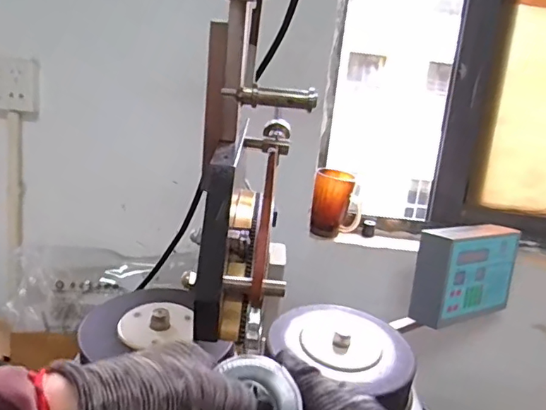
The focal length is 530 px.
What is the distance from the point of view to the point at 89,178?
99.1cm

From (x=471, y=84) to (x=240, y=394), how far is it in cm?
89.9

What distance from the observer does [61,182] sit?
38.89 inches

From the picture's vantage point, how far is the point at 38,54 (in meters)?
0.923

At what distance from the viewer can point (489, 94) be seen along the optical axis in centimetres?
104.0

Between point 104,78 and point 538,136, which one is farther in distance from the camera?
point 538,136

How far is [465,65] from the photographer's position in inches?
39.65

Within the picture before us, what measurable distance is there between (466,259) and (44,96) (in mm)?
770

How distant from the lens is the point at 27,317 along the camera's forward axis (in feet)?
2.863

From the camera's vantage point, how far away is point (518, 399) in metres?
1.038

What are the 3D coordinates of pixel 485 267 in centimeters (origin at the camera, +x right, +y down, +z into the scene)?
(36.2, 10.6, 90.5)

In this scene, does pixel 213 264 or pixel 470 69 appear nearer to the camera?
pixel 213 264

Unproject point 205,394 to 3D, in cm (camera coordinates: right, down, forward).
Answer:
(-3.4, 9.6, 26.9)

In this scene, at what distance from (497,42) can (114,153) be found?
2.493ft

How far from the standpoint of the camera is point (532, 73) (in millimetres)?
1034

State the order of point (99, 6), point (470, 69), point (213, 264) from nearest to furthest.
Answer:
point (213, 264)
point (99, 6)
point (470, 69)

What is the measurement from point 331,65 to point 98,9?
424mm

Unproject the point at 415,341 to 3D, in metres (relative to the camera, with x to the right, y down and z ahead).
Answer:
(0.292, 0.278, 1.088)

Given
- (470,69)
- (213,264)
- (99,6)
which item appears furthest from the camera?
(470,69)

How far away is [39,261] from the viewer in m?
0.912

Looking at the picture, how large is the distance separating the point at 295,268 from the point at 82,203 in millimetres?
416

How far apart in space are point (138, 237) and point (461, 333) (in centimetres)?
67.3
